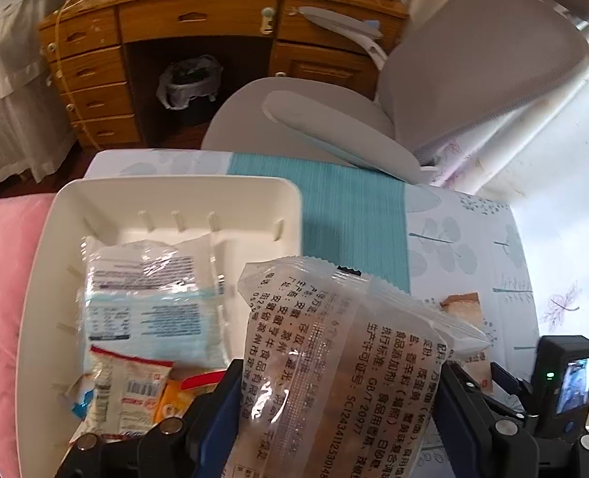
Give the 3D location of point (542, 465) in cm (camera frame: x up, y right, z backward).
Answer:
(-5.7, 6.3, -4.5)

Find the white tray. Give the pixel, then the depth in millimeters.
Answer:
[174, 196], 286 millimeters

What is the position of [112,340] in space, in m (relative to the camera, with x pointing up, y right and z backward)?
(-0.082, -0.166, -0.234)

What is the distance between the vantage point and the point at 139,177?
0.258 metres

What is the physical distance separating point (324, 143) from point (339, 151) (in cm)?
2.6

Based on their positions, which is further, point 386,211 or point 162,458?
point 386,211

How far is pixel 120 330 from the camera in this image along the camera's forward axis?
0.240 m

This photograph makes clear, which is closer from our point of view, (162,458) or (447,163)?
(162,458)

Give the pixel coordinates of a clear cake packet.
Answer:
(331,388)

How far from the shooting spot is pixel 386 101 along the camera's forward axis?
73.3 cm

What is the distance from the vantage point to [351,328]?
96 mm

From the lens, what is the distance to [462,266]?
0.362 meters

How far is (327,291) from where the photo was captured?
11.1cm

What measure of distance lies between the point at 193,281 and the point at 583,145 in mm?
483

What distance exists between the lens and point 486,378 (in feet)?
0.902

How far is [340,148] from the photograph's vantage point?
371 millimetres

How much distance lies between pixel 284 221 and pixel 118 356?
0.193 metres

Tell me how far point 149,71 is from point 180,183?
1081 mm

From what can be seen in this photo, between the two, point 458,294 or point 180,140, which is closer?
point 458,294
